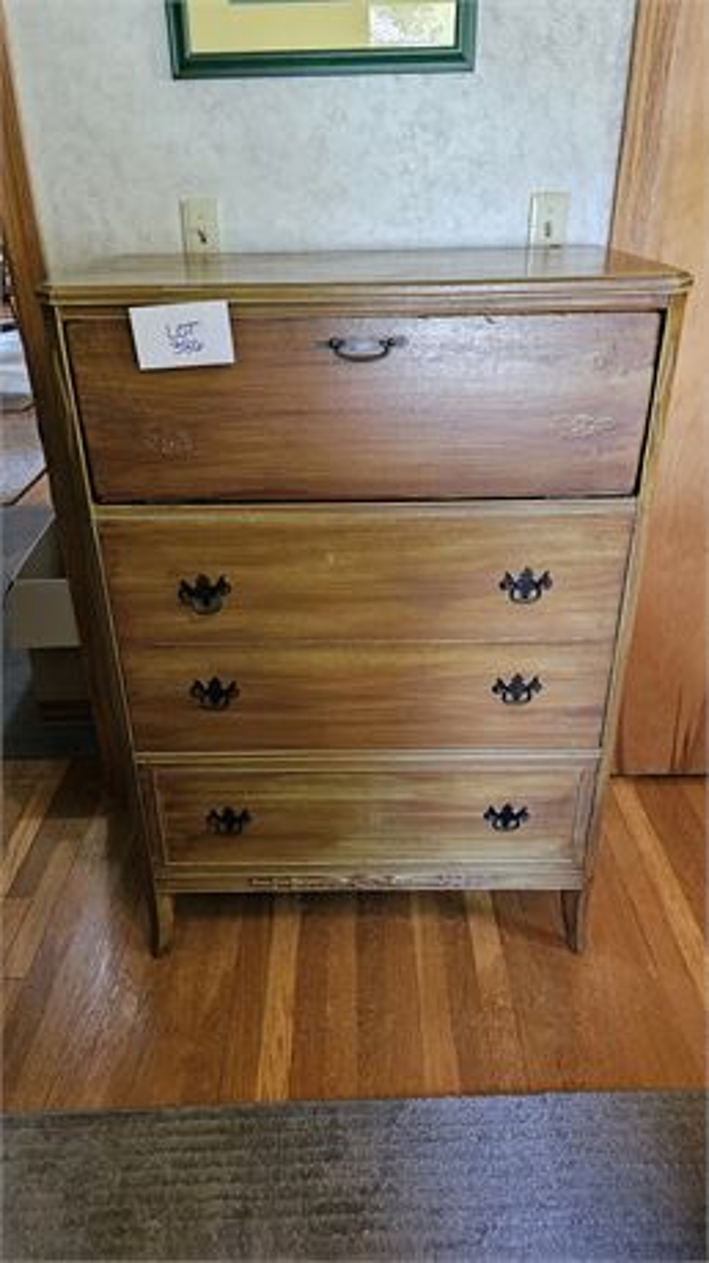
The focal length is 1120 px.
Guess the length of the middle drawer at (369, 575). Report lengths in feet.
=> 2.5
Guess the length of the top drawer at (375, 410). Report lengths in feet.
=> 2.6
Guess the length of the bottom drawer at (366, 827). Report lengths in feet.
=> 2.4
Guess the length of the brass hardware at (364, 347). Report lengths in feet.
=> 0.3
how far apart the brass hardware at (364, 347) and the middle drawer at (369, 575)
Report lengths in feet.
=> 1.1
